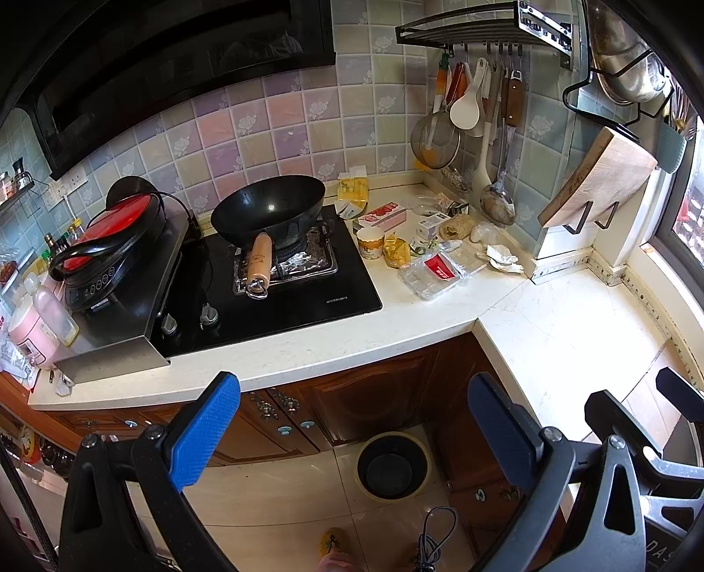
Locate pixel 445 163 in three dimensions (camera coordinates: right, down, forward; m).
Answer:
(0.218, -0.309, 0.541)

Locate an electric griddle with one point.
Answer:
(110, 247)

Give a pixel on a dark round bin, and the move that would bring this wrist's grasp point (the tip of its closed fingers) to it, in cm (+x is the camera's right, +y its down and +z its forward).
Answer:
(393, 467), offset (16.6, 62.5, 76.2)

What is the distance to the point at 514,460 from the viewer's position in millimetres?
65

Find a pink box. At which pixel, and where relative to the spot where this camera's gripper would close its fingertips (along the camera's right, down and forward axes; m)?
[381, 217], offset (0.073, -0.223, 0.489)

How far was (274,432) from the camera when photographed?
64.5 centimetres

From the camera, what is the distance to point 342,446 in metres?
0.964

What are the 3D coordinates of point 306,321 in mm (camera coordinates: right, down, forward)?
(-76, 41, 459)

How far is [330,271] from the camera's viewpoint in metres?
0.533

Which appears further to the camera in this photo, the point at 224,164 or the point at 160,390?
the point at 224,164

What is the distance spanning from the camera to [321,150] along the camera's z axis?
2.310 feet

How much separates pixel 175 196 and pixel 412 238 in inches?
27.54

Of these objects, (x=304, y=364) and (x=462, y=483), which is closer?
(x=304, y=364)

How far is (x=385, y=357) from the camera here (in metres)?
0.441

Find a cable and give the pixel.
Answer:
(434,539)

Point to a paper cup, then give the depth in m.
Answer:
(369, 243), 0.537 m

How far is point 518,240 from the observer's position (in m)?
0.513

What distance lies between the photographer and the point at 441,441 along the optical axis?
77.0 centimetres

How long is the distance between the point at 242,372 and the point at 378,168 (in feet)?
2.311

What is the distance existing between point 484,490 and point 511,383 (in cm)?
37.3

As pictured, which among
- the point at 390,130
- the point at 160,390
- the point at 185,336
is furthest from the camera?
the point at 390,130

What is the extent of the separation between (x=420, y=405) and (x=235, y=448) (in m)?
0.607

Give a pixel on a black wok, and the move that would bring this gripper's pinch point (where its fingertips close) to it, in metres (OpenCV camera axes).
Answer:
(269, 211), offset (-0.189, -0.234, 0.460)
